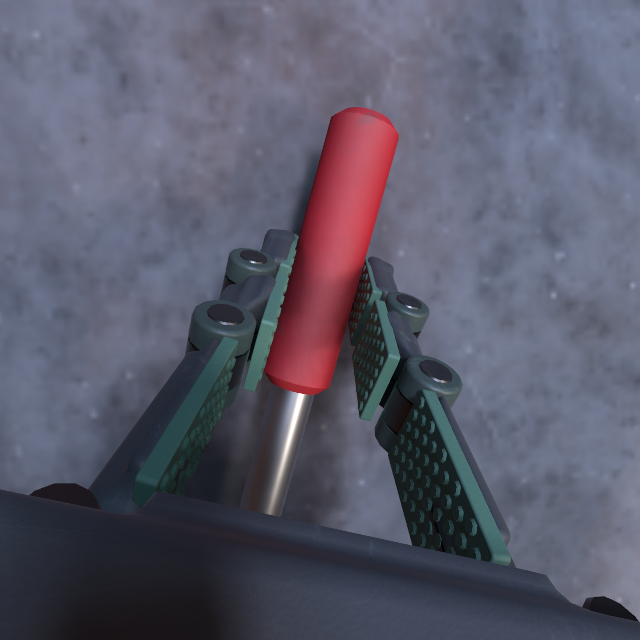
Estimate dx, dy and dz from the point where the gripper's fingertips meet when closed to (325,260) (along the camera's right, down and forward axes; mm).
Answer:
(1, -12, -4)

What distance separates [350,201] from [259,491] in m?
0.117

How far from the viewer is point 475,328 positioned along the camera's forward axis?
0.724ft

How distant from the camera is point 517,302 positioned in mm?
222

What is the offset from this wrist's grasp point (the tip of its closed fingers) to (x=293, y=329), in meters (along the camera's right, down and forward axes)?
(-0.011, 0.014, -0.002)

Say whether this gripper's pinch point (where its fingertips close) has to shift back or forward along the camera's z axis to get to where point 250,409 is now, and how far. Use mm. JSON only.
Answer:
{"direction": "forward", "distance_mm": 44}

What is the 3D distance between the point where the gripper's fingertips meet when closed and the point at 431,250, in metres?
0.073

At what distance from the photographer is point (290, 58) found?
0.203 metres

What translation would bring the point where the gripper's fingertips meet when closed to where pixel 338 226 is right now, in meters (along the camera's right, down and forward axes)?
(0.006, -0.024, -0.005)

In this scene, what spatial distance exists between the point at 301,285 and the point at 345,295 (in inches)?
0.68

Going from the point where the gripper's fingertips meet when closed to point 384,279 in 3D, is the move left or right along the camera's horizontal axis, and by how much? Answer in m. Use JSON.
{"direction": "right", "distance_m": 0.023}

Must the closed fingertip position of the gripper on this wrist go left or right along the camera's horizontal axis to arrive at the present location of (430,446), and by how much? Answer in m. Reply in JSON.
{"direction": "right", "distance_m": 0.024}

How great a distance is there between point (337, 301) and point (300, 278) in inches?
0.65

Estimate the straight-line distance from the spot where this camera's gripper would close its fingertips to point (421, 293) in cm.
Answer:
6.7

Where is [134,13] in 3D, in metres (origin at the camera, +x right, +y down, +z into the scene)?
(-0.081, -0.133, 0.195)

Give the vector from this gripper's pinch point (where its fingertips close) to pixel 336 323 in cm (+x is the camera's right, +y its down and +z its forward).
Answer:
(0.5, 1.2, 0.0)

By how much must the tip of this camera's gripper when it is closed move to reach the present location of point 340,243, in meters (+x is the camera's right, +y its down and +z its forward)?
(0.007, -0.018, -0.004)

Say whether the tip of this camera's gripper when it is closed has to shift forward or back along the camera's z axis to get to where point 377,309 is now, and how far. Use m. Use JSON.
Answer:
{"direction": "back", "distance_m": 0.027}

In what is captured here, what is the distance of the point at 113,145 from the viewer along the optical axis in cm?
19.9

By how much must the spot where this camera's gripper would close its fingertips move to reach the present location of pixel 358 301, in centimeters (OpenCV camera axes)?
(1.4, 0.3, 0.3)
